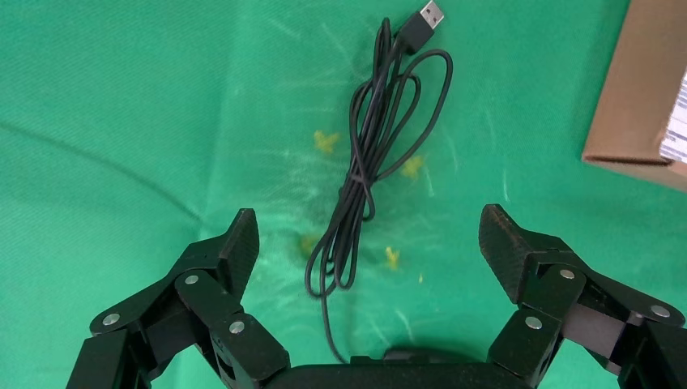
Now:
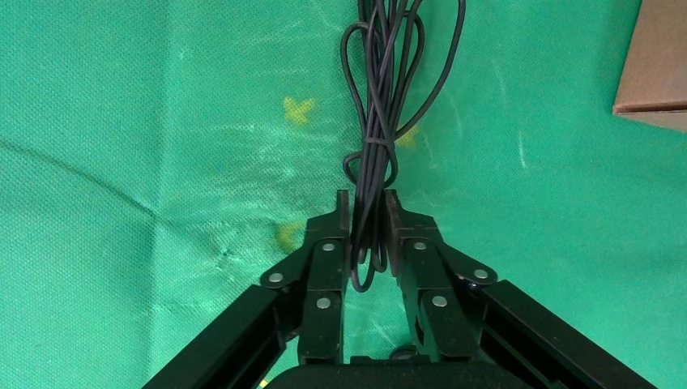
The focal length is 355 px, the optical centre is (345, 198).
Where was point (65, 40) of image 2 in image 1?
[146, 75]
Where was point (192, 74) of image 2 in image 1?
[243, 107]
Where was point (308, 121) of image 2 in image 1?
[332, 151]
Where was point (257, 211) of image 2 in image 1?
[285, 223]
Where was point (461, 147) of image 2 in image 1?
[455, 180]
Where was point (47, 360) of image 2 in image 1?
hidden
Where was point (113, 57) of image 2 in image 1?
[182, 90]
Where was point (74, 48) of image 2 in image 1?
[153, 81]
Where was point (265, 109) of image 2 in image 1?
[299, 139]
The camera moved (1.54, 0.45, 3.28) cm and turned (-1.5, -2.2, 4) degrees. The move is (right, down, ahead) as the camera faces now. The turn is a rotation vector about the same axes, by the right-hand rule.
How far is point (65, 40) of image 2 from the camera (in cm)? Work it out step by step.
Same point in image 1: (146, 75)
Lens distortion: small
With the camera's turn undone = (146, 75) rotated by (1.5, 2.2, -4) degrees = (154, 81)
Parallax in x = 154 - 65 = 89 px
Pixels from centre = 154 - 345 = -191 px
Depth = (focal length * move right - pixels from centre * move ahead) / parallax = (355 * 1.54 - (-191) * 3.28) / 89 = (546.7 - (-626.48)) / 89 = 1173.18 / 89 = 13.2 cm
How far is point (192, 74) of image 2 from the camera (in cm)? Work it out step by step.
Same point in image 1: (243, 107)
Lens distortion: small
With the camera's turn undone = (243, 107) rotated by (1.5, 2.2, -4) degrees = (251, 105)
Parallax in x = 251 - 192 = 59 px
Pixels from centre = 251 - 345 = -94 px
Depth = (focal length * move right - pixels from centre * move ahead) / parallax = (355 * 1.54 - (-94) * 3.28) / 59 = (546.7 - (-308.32)) / 59 = 855.02 / 59 = 14.5 cm
